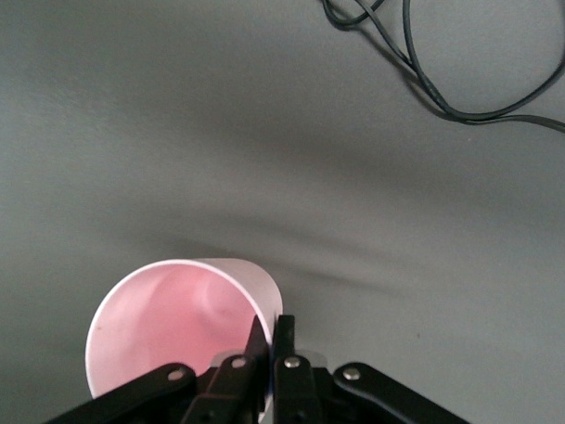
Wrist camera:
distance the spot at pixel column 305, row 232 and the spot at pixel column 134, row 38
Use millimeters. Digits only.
191
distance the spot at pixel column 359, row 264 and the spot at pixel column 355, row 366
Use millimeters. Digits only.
161
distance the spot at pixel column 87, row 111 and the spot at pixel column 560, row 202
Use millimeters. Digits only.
360
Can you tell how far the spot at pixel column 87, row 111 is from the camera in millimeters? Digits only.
271
